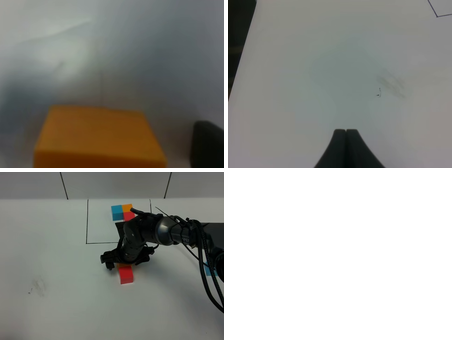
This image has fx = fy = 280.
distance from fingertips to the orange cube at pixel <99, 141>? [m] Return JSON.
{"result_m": 0.029}
